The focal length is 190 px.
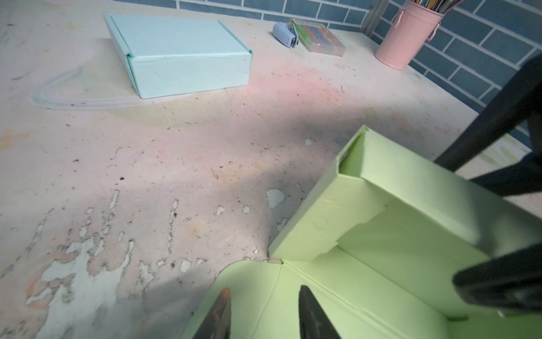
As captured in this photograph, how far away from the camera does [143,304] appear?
121mm

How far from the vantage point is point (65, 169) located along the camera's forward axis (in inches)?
6.24

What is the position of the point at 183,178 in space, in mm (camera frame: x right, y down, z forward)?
(-75, -5, 179)

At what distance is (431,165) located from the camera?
0.303ft

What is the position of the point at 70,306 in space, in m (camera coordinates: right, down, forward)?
(-0.116, 0.067, 0.113)

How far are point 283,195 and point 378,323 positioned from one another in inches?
4.75

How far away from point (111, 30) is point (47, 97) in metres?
0.094

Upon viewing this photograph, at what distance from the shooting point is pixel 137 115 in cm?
20.8

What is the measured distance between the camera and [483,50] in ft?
1.632

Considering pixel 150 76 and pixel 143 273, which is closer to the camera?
pixel 143 273

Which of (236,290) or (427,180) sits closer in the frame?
(427,180)

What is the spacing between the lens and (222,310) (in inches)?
3.01

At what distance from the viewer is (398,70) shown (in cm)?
52.4

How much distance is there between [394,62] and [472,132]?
0.565 metres

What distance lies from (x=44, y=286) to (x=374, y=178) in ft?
0.637

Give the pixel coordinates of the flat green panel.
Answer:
[381, 264]

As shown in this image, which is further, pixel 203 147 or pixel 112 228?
pixel 203 147

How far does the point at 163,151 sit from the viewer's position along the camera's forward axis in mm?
190
